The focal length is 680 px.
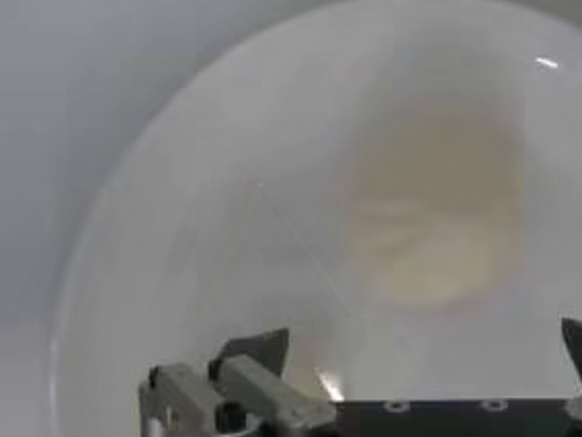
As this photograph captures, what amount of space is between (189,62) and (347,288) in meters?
0.119

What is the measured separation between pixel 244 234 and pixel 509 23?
0.491 feet

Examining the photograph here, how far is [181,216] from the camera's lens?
292 mm

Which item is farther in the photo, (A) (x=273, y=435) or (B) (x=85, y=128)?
(B) (x=85, y=128)

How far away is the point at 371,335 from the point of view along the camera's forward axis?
1.002ft

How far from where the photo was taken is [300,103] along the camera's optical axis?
0.948 feet

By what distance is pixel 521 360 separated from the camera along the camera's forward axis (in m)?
0.311

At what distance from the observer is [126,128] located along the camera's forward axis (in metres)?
0.297

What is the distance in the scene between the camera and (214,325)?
299mm

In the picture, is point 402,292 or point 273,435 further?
point 402,292

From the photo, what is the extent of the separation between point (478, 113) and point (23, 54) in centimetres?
19.4

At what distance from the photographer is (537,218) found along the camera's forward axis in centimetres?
30.6

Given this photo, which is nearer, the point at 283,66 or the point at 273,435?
the point at 273,435

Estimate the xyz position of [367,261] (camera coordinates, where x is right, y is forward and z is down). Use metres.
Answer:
(0.035, 0.303, 0.019)

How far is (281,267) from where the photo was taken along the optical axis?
300mm

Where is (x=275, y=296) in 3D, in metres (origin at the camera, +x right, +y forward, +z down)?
(-0.005, 0.301, 0.034)

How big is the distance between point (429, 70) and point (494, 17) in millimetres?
39

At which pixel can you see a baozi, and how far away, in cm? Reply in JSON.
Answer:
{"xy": [435, 218], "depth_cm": 30.3}
